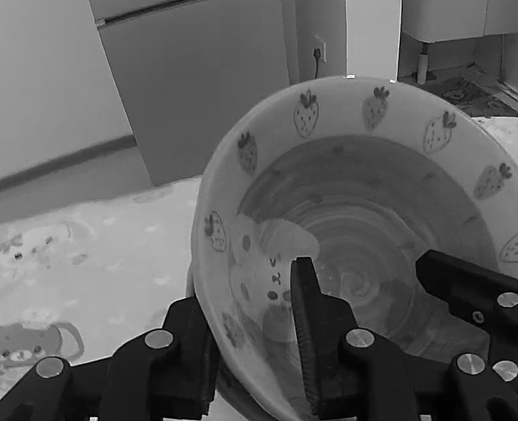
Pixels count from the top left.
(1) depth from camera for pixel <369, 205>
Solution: 14.5 cm.
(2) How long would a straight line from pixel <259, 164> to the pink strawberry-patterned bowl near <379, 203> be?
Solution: 5.8 cm.
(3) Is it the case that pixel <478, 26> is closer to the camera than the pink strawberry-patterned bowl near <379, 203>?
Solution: No.
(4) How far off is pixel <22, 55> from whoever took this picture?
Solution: 118.8 cm.
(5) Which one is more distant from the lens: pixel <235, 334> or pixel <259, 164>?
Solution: Pixel <259, 164>.
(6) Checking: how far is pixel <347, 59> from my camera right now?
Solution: 119.3 cm.
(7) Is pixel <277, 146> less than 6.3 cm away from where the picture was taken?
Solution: No.
